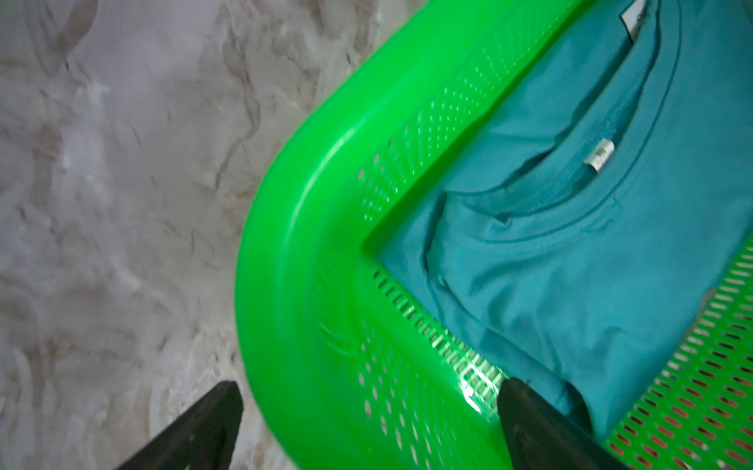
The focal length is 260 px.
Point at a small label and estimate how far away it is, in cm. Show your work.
Location: (602, 152)
Edge pixels: (591, 166), (611, 141)
Size in pixels = sqrt((611 - 591)^2 + (166 - 141)^2) = 32 px
Physical size ≈ 2.0 cm
Depth = focal length * physical size / size in pixels = 260 * 2.0 / 32 = 16.2 cm
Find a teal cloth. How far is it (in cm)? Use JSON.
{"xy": [563, 263], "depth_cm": 15.4}
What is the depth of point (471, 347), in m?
0.156
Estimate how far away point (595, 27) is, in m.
0.160
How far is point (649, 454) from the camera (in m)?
0.157
